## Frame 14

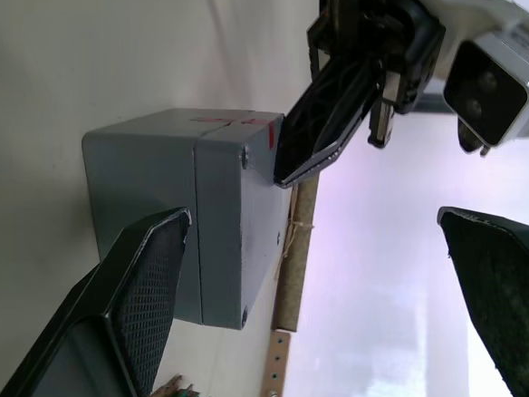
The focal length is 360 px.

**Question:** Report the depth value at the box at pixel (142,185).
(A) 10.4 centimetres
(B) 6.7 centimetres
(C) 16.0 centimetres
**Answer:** A

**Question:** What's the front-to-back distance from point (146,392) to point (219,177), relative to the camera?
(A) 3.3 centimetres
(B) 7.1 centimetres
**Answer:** A

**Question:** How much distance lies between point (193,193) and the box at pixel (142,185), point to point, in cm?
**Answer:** 1.6 centimetres

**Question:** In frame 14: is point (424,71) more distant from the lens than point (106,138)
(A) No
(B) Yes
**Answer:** B

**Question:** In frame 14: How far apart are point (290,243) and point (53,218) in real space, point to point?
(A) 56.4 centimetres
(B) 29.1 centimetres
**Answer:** A

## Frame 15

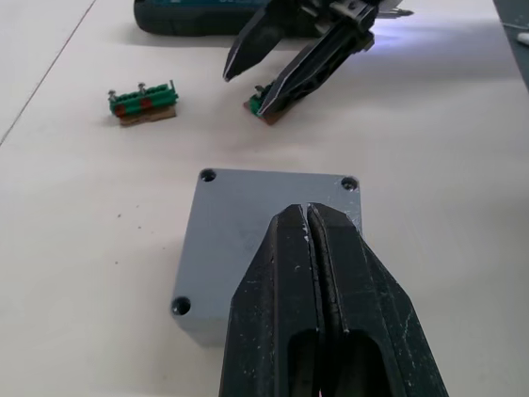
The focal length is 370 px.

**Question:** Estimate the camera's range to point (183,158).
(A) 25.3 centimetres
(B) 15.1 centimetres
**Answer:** A

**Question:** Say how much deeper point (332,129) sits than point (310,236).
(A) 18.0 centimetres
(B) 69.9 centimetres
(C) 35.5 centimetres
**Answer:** A

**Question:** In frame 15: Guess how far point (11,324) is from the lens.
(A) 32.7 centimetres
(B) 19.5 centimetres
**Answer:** B

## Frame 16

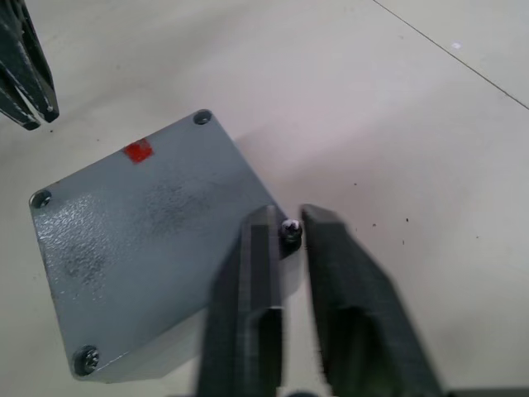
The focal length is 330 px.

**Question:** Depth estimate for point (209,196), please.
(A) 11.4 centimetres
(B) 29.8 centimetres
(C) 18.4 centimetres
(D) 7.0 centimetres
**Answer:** A

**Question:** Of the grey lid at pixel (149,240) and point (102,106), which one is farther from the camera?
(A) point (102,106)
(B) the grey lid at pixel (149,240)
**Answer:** A

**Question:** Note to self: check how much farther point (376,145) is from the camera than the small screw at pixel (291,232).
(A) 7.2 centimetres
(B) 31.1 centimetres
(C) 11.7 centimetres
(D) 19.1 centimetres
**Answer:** A

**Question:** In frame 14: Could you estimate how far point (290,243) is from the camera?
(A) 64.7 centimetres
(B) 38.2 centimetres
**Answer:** A

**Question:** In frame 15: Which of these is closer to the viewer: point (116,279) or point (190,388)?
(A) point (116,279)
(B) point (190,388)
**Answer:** B

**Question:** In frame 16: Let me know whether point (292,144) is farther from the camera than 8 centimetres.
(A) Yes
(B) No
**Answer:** A

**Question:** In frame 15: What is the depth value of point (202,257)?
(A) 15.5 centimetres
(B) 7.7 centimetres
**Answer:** A

